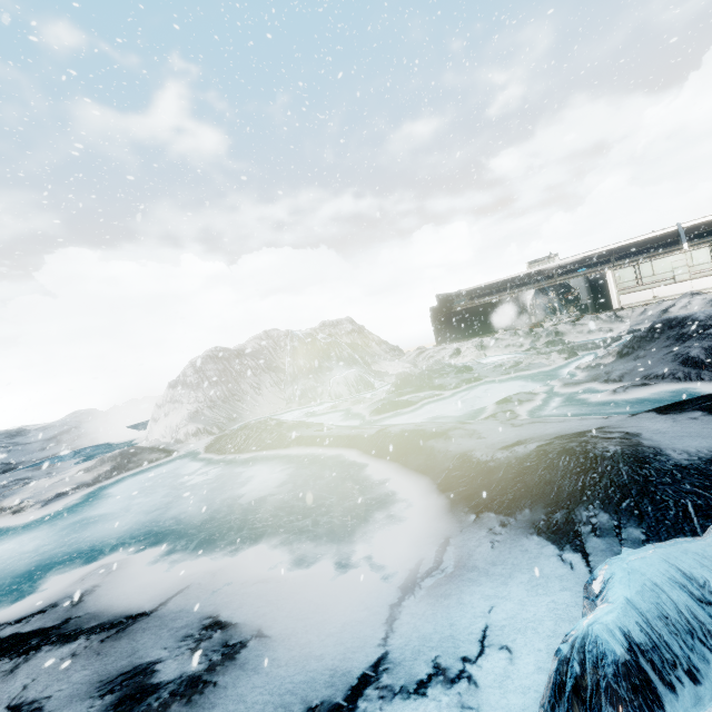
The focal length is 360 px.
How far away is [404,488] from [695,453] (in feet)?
15.1

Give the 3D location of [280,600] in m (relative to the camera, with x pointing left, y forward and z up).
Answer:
(1.00, 4.76, -3.26)

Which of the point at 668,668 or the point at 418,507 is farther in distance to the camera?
the point at 418,507

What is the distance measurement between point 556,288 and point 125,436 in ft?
130

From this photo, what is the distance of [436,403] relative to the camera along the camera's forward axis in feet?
48.6

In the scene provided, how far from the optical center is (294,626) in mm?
4207

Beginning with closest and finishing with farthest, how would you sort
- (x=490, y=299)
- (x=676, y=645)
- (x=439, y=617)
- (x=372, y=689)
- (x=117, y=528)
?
(x=676, y=645), (x=372, y=689), (x=439, y=617), (x=117, y=528), (x=490, y=299)

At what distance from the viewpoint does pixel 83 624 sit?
16.6 feet

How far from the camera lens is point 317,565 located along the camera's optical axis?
550cm

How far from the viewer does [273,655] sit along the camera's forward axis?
3.79m

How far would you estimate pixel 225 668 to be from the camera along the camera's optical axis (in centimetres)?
369

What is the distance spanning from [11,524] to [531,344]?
87.2 feet

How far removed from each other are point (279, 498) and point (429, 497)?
162 inches

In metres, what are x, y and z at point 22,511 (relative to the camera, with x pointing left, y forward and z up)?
(11.66, 12.46, -5.43)

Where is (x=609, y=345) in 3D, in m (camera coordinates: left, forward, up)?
(-12.23, 17.20, 0.51)

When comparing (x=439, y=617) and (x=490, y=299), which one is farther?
(x=490, y=299)

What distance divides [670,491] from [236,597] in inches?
226

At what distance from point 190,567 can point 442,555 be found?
4.42m

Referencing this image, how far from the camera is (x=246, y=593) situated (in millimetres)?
5043

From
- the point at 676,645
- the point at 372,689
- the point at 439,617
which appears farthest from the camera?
the point at 439,617

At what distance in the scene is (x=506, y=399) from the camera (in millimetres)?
11430

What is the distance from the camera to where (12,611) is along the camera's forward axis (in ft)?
20.2
